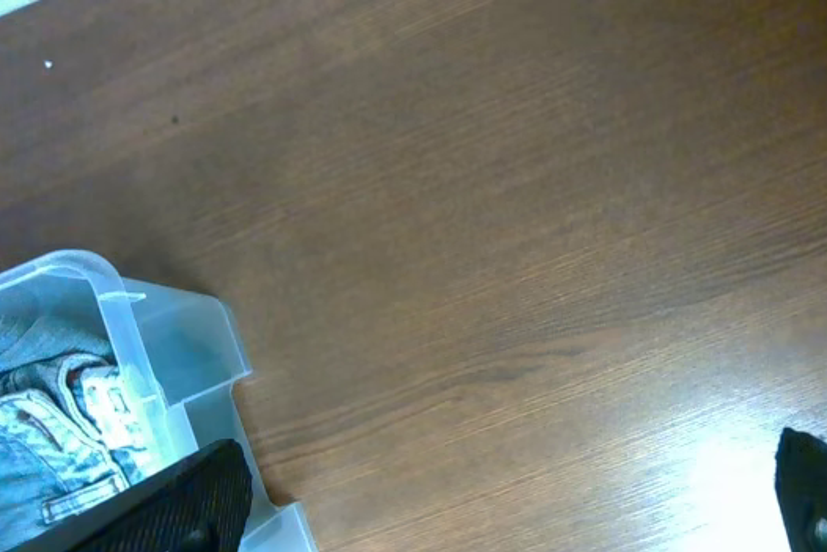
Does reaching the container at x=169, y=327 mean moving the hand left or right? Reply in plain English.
Left, judging by the image.
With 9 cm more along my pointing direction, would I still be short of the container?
yes
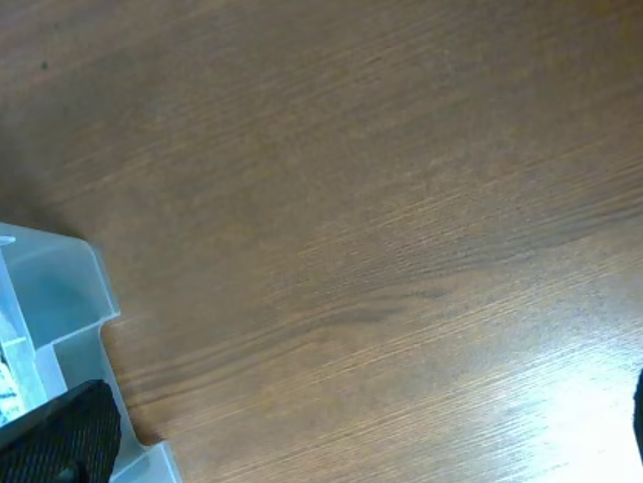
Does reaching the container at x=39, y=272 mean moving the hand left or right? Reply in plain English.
Left, judging by the image.
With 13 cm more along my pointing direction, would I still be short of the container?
yes
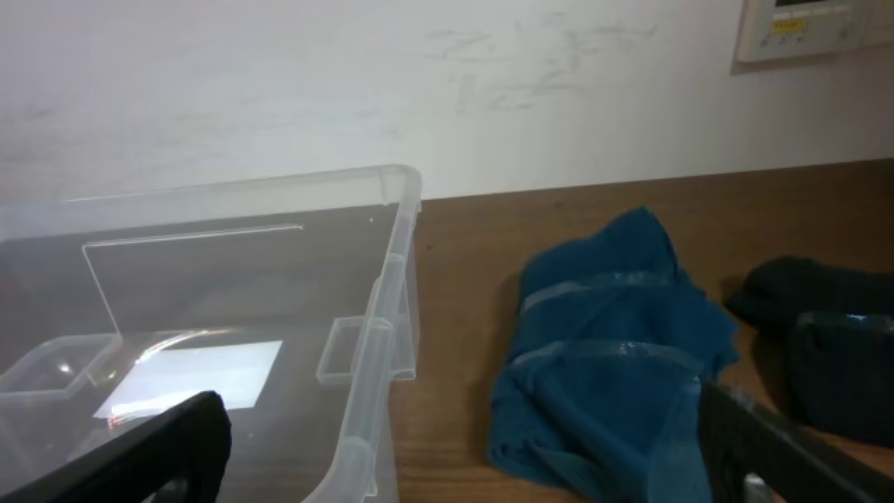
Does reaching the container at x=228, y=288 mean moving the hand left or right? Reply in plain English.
Left, judging by the image.
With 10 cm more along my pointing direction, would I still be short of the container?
yes
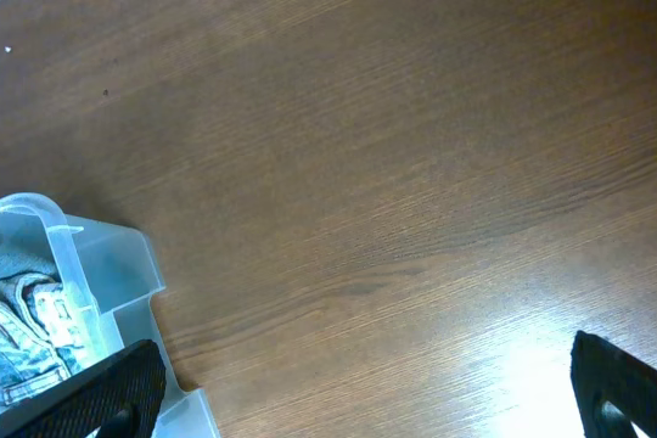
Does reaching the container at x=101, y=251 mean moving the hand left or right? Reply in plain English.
Left, judging by the image.
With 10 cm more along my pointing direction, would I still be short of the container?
yes
